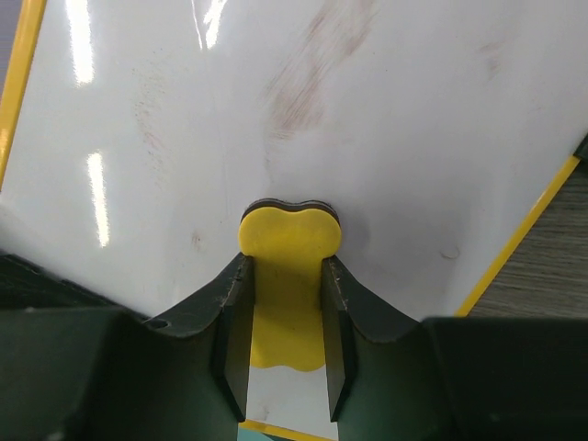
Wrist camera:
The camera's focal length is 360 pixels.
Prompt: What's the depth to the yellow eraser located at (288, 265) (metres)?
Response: Depth: 0.132 m.

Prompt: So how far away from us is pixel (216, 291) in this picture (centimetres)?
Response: Approximately 9.9 cm.

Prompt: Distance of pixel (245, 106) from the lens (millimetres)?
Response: It's roughly 149 mm from the lens.

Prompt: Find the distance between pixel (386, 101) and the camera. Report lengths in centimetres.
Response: Close to 14.3 cm.

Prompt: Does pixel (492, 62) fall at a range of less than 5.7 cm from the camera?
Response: No.

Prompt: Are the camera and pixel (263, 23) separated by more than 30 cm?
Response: No.

